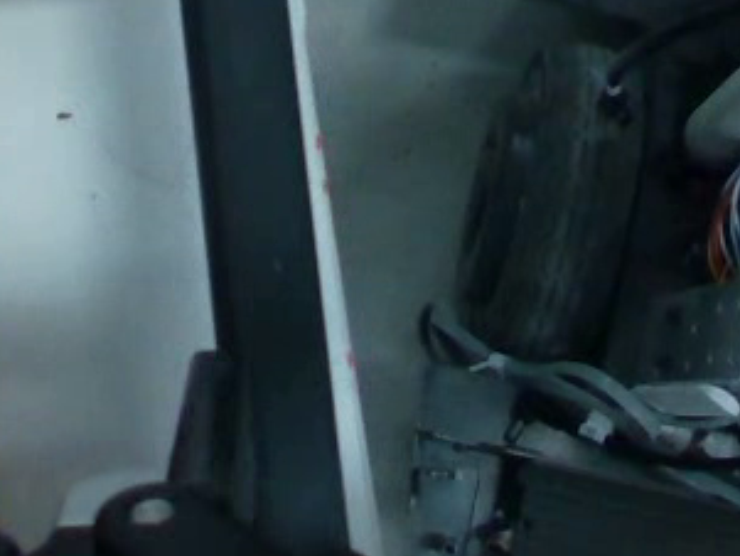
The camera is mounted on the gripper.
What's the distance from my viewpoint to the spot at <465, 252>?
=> It's about 76.2 centimeters away.
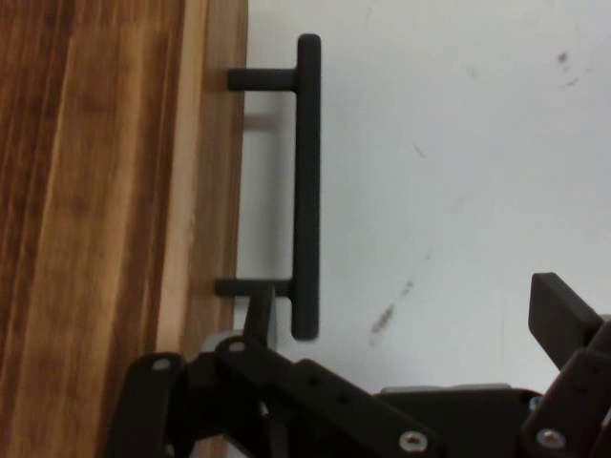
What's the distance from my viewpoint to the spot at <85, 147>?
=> It's about 25.7 centimeters away.
